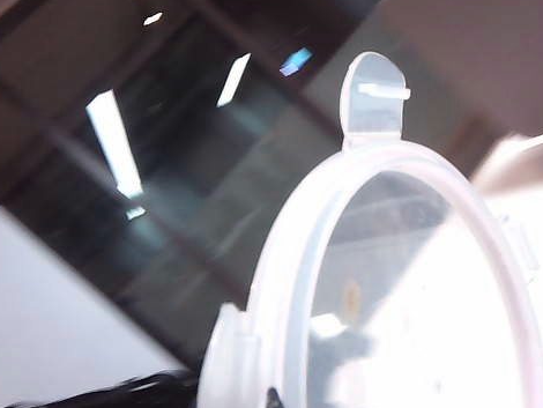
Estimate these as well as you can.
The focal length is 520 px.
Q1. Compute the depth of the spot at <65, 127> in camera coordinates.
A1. Approximately 10.1 feet.

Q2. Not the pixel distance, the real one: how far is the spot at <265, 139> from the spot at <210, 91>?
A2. Approximately 1.4 feet.

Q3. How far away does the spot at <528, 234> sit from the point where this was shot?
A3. Approximately 2.2 feet.

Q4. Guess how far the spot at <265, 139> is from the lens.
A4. Approximately 10.4 feet.

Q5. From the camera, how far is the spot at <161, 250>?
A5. Approximately 10.1 feet.

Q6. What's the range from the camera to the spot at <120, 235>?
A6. Approximately 10.0 feet.

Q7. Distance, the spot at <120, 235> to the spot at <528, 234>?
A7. Approximately 8.7 feet.

